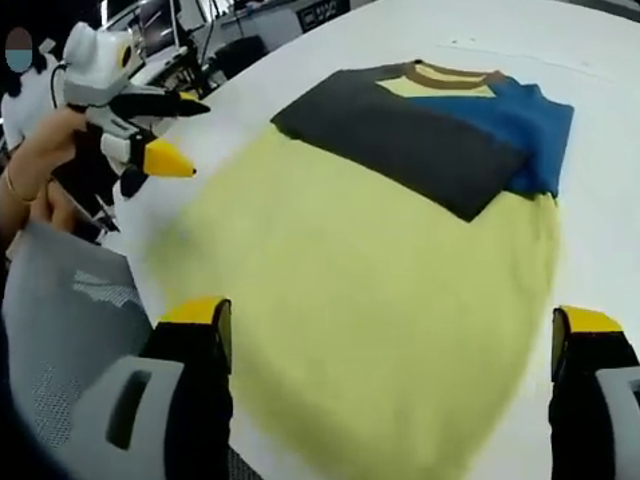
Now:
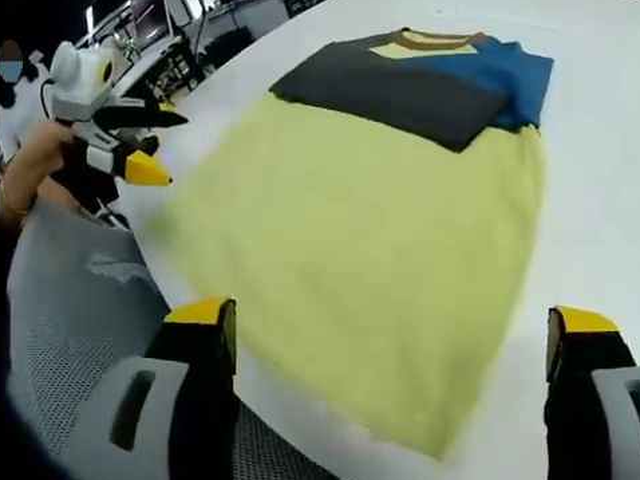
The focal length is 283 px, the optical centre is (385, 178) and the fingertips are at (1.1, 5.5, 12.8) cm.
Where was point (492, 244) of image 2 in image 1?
[495, 332]
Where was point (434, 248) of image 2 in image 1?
[434, 332]
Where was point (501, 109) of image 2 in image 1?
[517, 169]
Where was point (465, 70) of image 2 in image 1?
[481, 118]
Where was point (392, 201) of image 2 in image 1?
[394, 275]
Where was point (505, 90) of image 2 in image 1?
[522, 146]
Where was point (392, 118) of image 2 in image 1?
[400, 173]
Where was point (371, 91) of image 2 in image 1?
[378, 137]
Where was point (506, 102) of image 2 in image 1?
[523, 161]
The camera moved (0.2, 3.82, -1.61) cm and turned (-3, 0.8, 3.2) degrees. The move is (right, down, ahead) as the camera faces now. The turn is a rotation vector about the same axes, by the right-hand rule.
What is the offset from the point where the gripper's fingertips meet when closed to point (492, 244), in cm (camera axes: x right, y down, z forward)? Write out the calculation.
Same point in image 1: (495, 332)
Lens distortion: too large to triangulate
Estimated depth ≈ 16.4 cm
Right of the camera ≈ 6.6 cm
Down from the camera ≈ 4.1 cm
Offset = (right, down, depth) - fingertips = (6.6, 4.1, 16.4) - (1.1, 5.5, 12.8) = (5.5, -1.4, 3.6) cm
Between the fingers? no
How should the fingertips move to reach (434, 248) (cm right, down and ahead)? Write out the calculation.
Same point in image 1: (434, 332)
Lens distortion: too large to triangulate
Estimated depth ≈ 17.2 cm
Right of the camera ≈ 3.1 cm
Down from the camera ≈ 4.4 cm
Offset = (right, down, depth) - fingertips = (3.1, 4.4, 17.2) - (1.1, 5.5, 12.8) = (2.0, -1.1, 4.4) cm
Between the fingers? no
